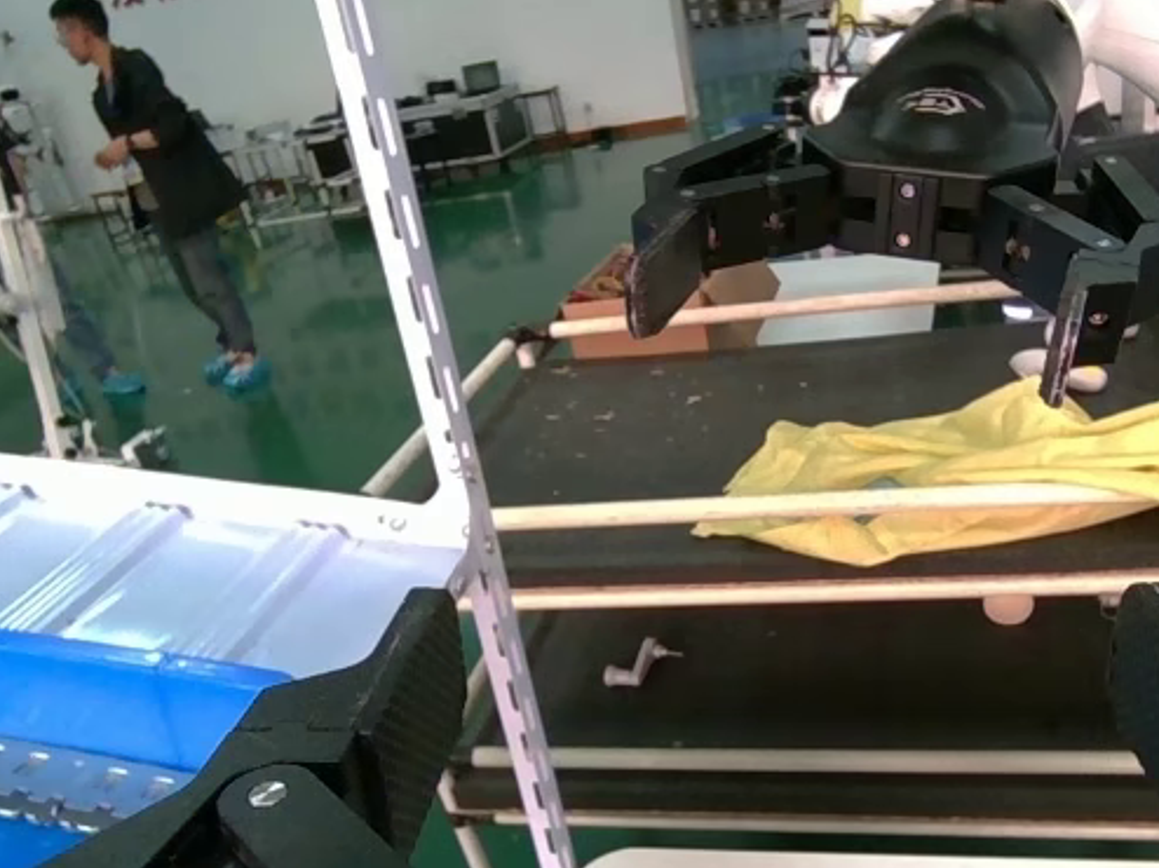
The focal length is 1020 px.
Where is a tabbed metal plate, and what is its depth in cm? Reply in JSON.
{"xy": [48, 787], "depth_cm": 46.4}
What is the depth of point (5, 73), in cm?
517.7
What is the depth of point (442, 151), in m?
5.840
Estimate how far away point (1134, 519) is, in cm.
114.0
